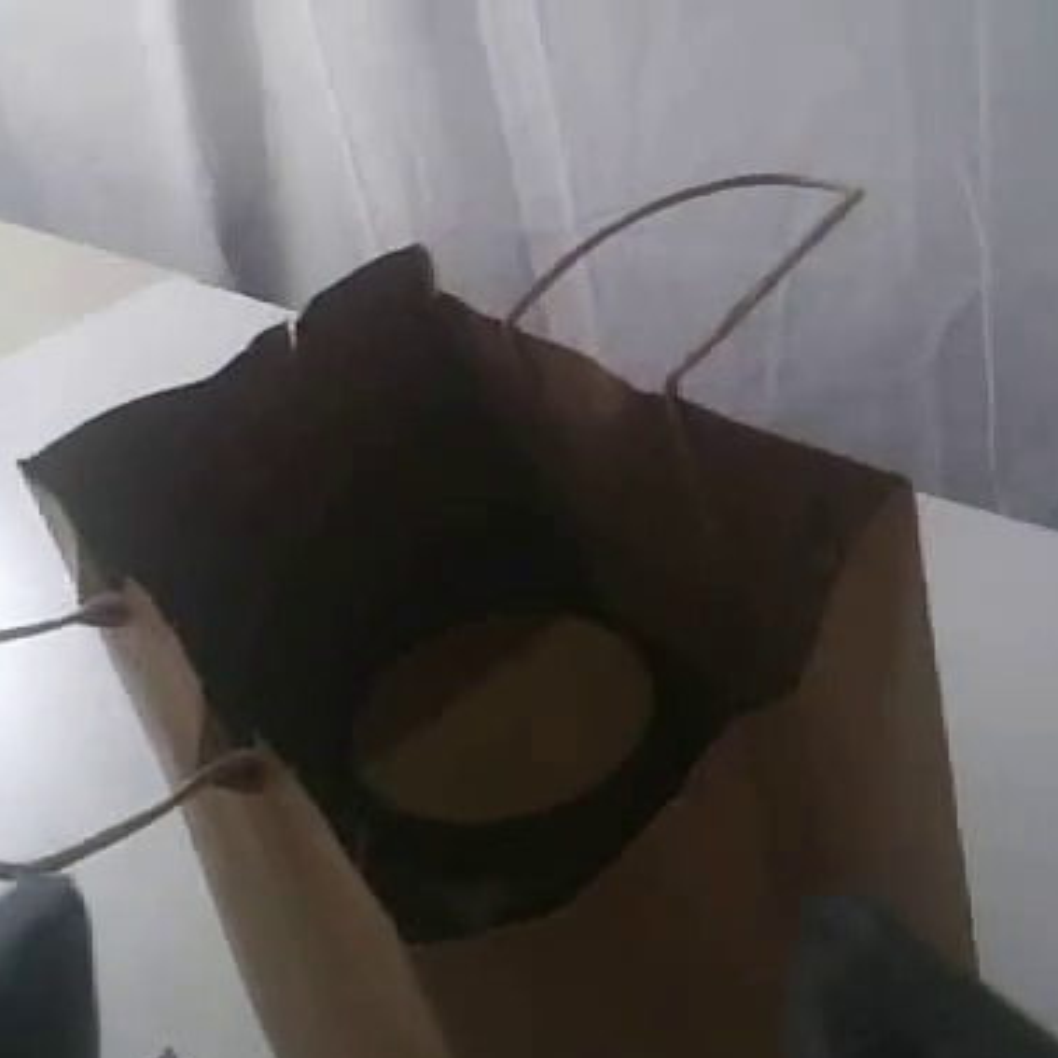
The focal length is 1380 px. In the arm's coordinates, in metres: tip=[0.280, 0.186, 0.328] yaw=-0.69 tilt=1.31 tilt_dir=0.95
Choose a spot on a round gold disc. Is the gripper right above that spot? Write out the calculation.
Round gold disc: at (496, 715)
Spot straight below the gripper: below the picture
Offset right in the picture ≈ -0.021 m
Offset up in the picture ≈ 0.237 m
Picture right, in the arm's axes = (cos(yaw), sin(yaw)) = (cos(-0.69), sin(-0.69)) = (0.771, -0.637)
Picture up, in the arm's axes = (-sin(yaw), cos(yaw)) = (0.637, 0.771)
Move = offset right × picture right + offset up × picture up = -0.021 × (0.771, -0.637) + 0.237 × (0.637, 0.771) = (0.135, 0.196) m
New position = tip + move = (0.280, 0.186) + (0.135, 0.196) = (0.415, 0.382) m
Length of the move = √(0.135² + 0.196²) = 0.238 m
Lined up (within 0.02 m)? 0.238 ≥ 0.02, so no
